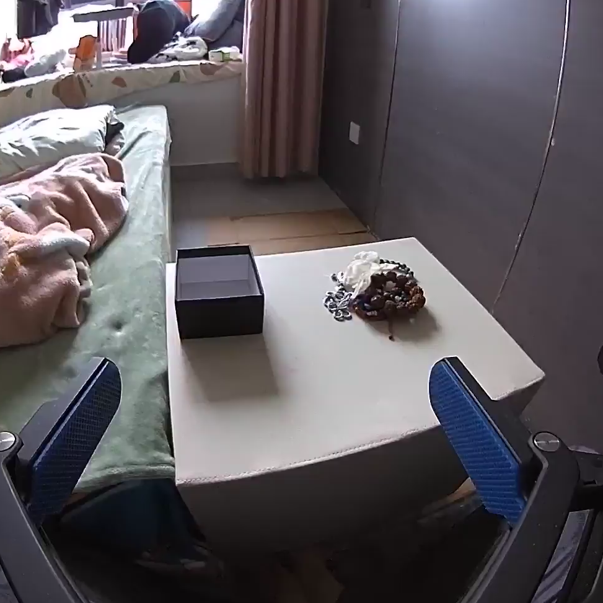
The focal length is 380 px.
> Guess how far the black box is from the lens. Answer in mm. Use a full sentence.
The black box sits 452 millimetres from the camera.
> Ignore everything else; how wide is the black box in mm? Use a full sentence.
The black box is approximately 104 millimetres in width.
